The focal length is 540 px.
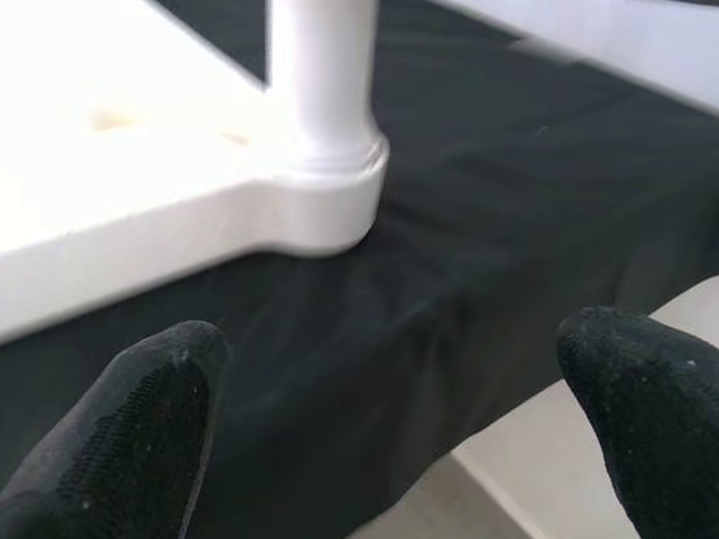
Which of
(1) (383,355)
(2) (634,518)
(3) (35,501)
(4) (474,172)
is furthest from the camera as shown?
(4) (474,172)

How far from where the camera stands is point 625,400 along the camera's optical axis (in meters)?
0.080

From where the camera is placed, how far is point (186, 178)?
194 millimetres

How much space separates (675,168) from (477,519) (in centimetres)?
72.0

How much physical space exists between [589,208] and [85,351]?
0.781 feet

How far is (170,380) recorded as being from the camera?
0.249 feet

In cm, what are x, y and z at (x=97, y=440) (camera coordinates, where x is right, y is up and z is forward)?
(-3.1, -2.1, 6.4)

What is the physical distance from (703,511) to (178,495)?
68 mm

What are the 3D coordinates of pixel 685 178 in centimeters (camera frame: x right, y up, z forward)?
(19.4, 5.4, 31.7)

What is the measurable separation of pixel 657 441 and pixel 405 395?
12.5cm

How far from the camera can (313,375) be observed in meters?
0.179

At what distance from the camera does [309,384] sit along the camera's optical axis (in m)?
0.177

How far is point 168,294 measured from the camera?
0.194 m

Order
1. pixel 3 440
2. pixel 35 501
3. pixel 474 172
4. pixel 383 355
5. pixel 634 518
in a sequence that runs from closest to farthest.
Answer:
pixel 35 501
pixel 634 518
pixel 3 440
pixel 383 355
pixel 474 172

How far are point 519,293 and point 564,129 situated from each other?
163 millimetres

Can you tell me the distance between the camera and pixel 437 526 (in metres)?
0.854

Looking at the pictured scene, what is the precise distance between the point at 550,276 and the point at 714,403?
0.583 feet

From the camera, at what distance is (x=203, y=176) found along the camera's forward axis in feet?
0.639

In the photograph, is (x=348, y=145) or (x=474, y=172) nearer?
(x=348, y=145)

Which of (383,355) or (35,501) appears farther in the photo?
(383,355)

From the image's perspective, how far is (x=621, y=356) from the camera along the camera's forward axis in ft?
0.268

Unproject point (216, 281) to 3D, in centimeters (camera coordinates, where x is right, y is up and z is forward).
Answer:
(-5.4, -0.5, 20.1)

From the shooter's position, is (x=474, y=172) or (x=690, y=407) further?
(x=474, y=172)
